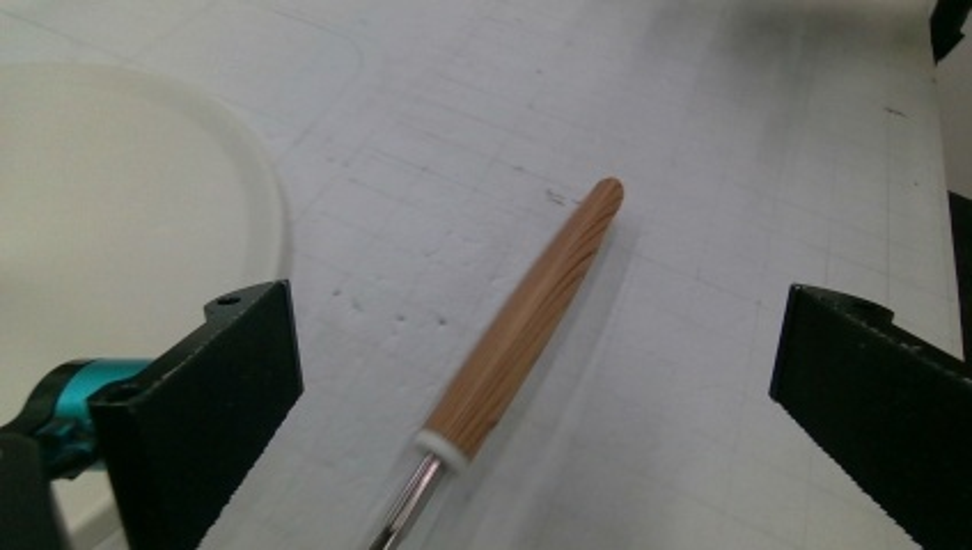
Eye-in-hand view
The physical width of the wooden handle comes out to 1.7 cm.
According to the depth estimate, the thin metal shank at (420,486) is 14.5 cm from the camera.
